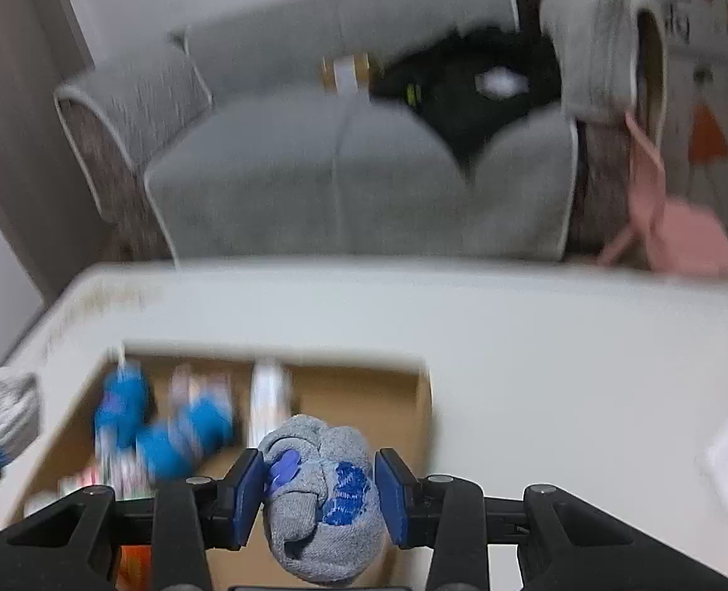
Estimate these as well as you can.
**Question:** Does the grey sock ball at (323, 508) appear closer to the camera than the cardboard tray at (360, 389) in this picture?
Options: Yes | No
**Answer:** Yes

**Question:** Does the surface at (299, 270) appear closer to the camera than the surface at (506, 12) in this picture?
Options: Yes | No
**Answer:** Yes

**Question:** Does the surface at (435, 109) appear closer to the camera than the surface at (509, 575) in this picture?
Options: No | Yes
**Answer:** No

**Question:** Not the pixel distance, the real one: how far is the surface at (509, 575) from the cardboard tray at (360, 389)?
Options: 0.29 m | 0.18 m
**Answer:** 0.18 m

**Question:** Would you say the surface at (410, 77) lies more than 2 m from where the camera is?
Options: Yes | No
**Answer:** No

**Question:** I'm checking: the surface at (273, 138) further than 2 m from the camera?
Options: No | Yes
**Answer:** No

